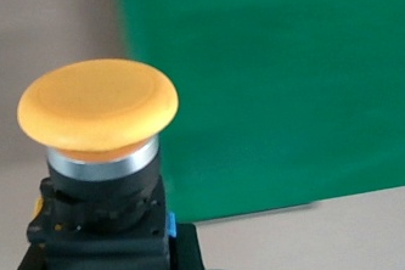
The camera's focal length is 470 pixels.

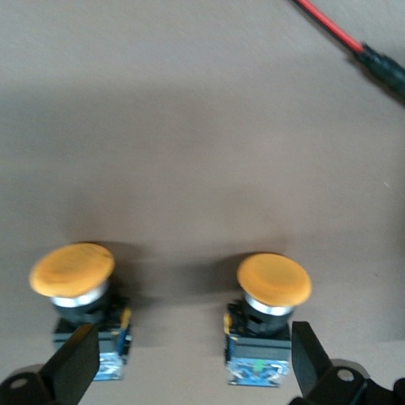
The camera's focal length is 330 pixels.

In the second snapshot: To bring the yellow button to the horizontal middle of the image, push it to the left.
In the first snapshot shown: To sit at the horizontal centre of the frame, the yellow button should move right.
